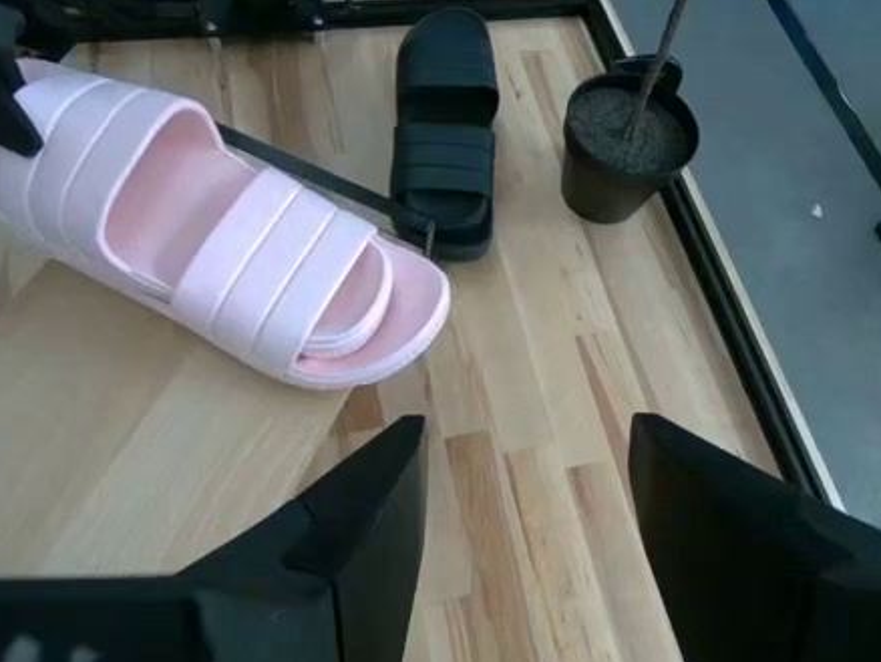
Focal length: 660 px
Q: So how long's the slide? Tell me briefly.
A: Roughly 22.2 centimetres at its longest.
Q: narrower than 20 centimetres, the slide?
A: yes
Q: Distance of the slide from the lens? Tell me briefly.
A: Around 35.3 centimetres.
